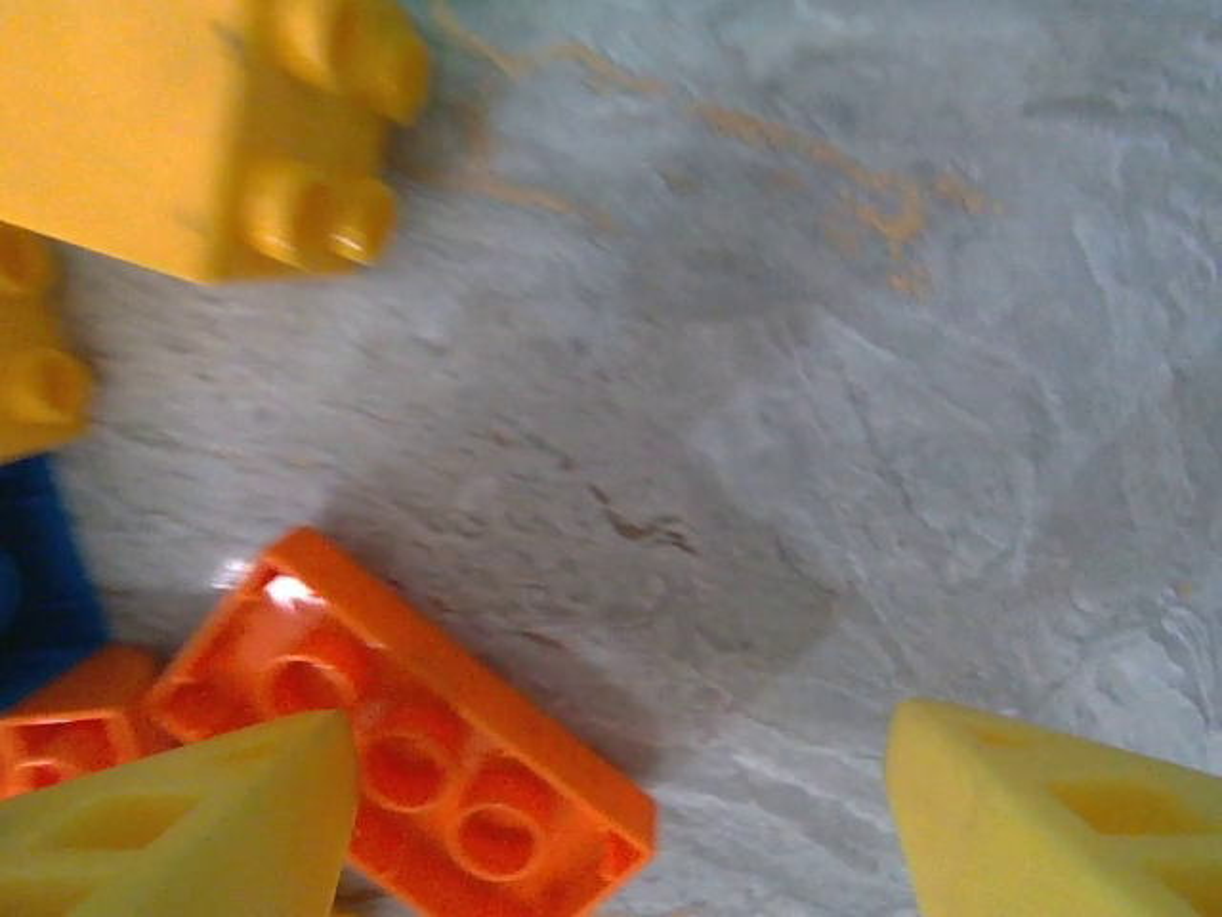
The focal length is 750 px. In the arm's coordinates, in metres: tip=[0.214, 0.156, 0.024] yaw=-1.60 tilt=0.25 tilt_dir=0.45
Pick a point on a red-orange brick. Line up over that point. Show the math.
Red-orange brick: at (409, 755)
Spot straight below the gripper: (632, 687)
Error right in the picture ≈ -0.030 m
Error up in the picture ≈ -0.007 m
Picture right, in the arm's axes = (cos(yaw), sin(yaw)) = (cos(-1.60), sin(-1.60)) = (-0.029, -1.000)
Picture up, in the arm's axes = (-sin(yaw), cos(yaw)) = (1.000, -0.029)
Move = error right × picture right + error up × picture up = -0.030 × (-0.029, -1.000) + (-0.007) × (1.000, -0.029) = (-0.006, 0.030) m
New position = tip + move = (0.214, 0.156) + (-0.006, 0.030) = (0.208, 0.186) m
Distance to move = √((-0.006)² + 0.030²) = 0.031 m
Lined up to begin with (within 0.02 m)? 0.031 ≥ 0.02, so no
